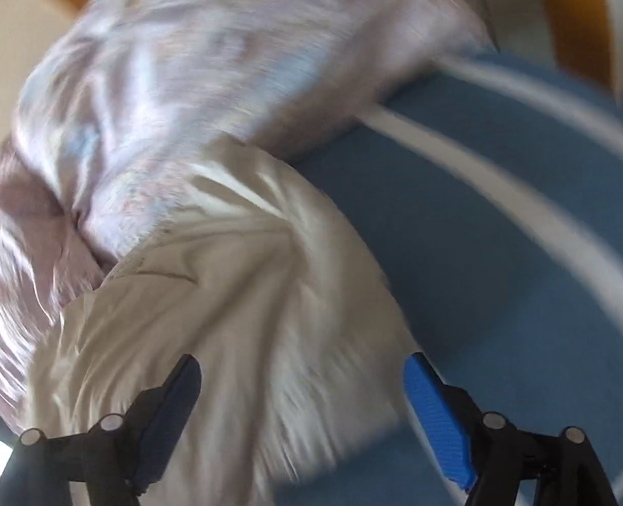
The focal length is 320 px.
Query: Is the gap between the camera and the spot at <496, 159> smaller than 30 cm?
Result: Yep
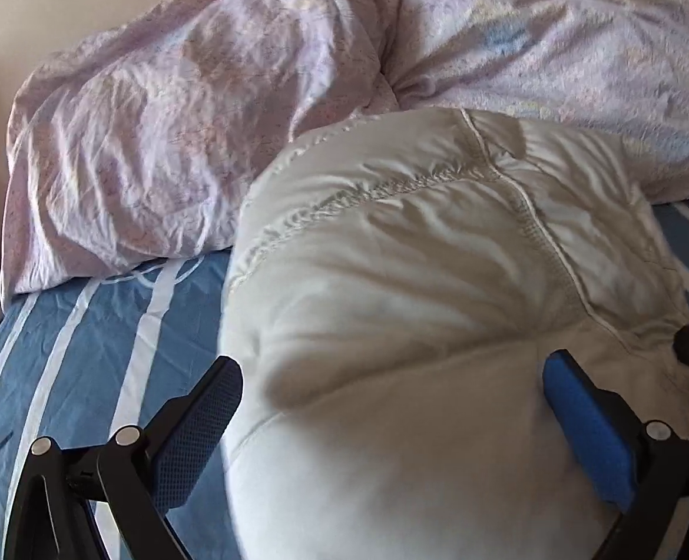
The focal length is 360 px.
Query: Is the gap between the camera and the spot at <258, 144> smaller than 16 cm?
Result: Nope
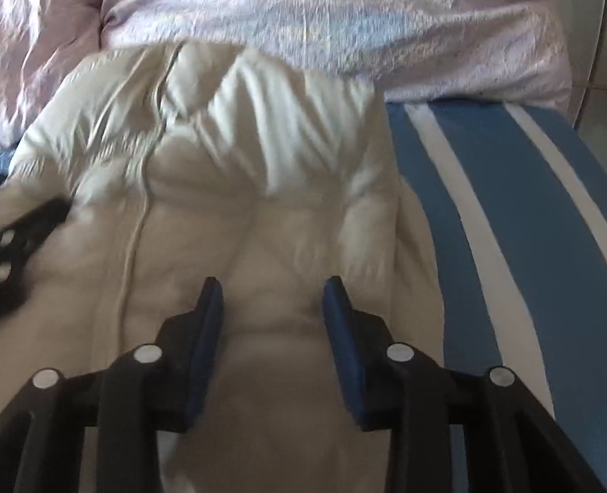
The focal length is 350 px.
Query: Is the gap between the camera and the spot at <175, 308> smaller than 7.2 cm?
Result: Nope
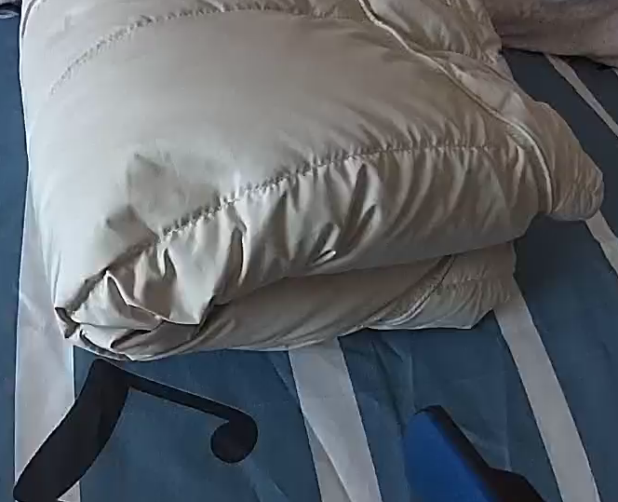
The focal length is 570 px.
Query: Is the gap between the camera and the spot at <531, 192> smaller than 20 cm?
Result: Nope
